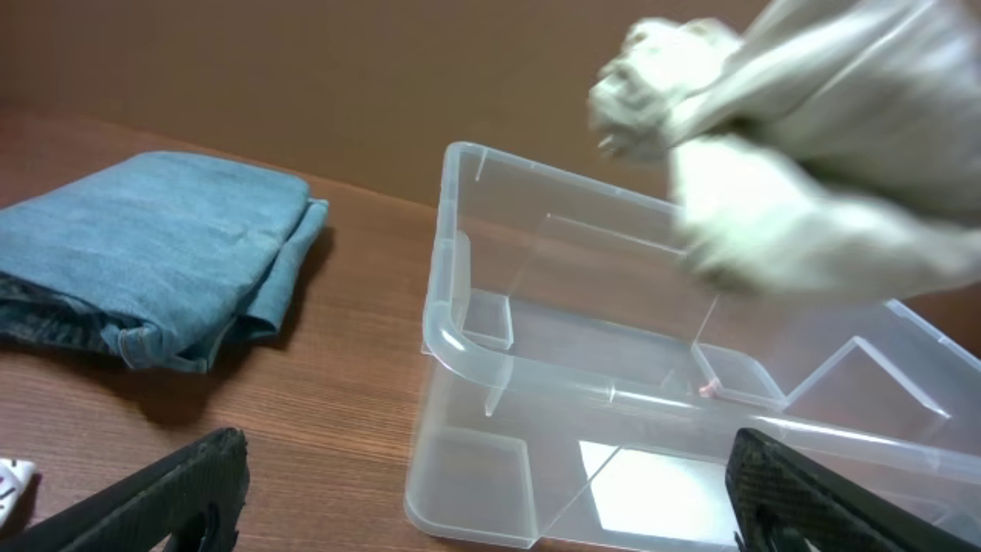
Input: does the container at 549,381 sit within 2 cm of the gripper's straight-ahead line? Yes or no?
Output: no
Input: In the photo, does the container at 549,381 lie right or left of the white garment at 843,94?
Output: left
Input: Tell me: which way should the gripper move sideways to line up with the blue garment at 150,255, left or right?
Output: left
